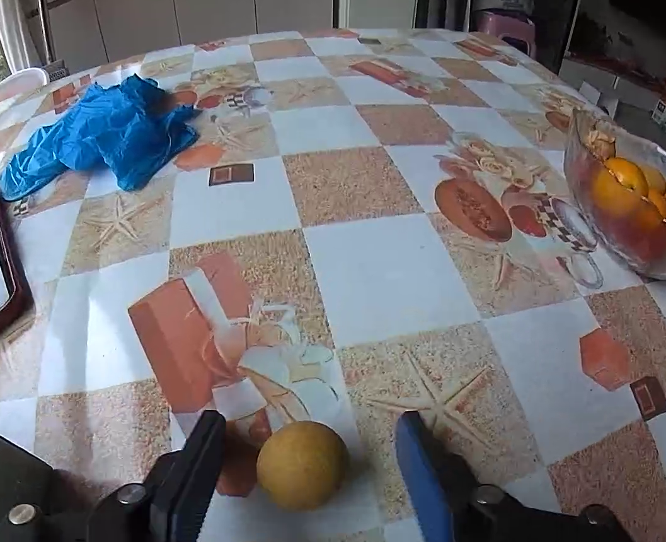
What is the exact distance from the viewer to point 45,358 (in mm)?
132

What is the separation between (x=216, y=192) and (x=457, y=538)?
7.59 inches

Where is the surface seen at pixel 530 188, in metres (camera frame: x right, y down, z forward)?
(0.127, -0.056, 0.225)

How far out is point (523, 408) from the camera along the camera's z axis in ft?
0.423

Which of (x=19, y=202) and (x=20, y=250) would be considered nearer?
(x=20, y=250)

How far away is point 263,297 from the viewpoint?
15.7 centimetres

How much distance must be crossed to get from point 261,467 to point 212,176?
166mm

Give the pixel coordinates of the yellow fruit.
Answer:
(303, 472)

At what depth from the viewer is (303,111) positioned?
0.269 m

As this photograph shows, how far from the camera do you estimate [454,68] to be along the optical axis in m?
0.365

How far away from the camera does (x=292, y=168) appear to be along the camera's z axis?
0.218 m

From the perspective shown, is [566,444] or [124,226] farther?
[124,226]

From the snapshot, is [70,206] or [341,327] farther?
[70,206]

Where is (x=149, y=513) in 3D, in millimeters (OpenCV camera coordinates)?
(-40, 51, 65)

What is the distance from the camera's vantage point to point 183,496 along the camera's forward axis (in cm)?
7.1

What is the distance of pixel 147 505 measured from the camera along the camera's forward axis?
6.6 cm

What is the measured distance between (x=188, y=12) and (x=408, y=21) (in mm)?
799

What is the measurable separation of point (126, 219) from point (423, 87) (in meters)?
0.269
